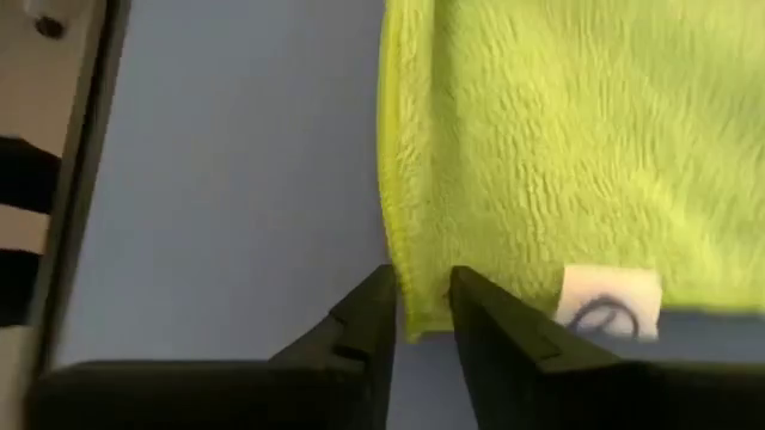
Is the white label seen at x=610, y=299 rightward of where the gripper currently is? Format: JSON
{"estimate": true}
